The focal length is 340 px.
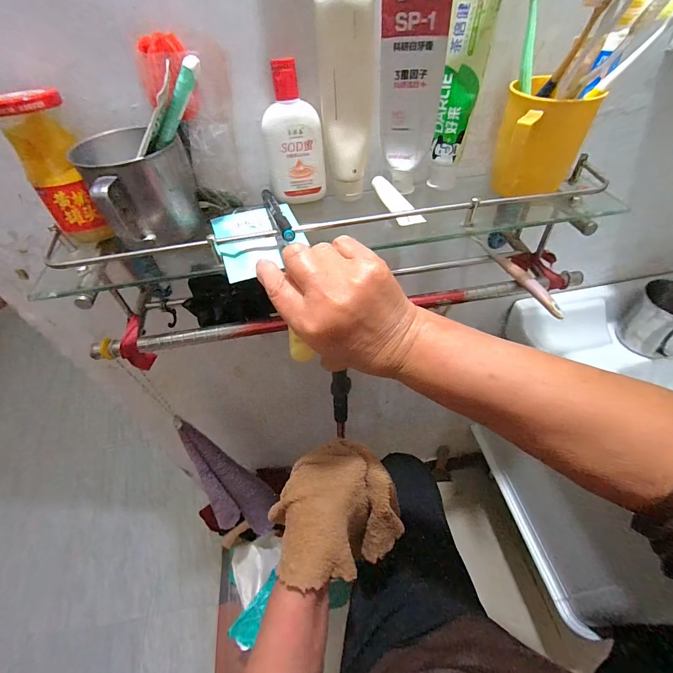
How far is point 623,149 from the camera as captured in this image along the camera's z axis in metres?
0.469

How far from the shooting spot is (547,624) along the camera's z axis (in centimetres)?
85.8

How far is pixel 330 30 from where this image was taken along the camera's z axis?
0.287 meters

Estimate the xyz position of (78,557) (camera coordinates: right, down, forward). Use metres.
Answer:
(-0.845, 0.723, 1.097)

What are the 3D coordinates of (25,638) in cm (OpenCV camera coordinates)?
(-90.5, 87.9, 97.6)

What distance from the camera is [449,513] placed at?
1.059m

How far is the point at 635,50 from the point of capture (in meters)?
0.280

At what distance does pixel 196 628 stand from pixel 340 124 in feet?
4.424

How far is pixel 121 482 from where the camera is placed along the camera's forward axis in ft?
4.020

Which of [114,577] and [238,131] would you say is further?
[114,577]

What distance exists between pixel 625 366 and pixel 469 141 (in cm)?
50.2

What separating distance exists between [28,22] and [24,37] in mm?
13

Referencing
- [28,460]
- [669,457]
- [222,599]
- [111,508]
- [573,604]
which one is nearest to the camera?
[669,457]

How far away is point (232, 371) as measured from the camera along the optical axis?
26.33 inches

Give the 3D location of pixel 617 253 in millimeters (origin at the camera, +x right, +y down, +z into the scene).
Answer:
(527, -156, 631)

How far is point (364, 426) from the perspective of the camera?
826 millimetres

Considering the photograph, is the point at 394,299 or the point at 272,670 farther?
the point at 272,670

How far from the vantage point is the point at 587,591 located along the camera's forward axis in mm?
642

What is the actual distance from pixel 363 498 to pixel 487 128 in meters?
0.449

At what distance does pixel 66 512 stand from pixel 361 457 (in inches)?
53.88

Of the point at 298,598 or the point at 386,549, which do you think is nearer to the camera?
the point at 298,598

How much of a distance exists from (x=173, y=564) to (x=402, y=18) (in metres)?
1.405

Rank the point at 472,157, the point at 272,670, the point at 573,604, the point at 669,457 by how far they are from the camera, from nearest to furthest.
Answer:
the point at 669,457
the point at 272,670
the point at 472,157
the point at 573,604
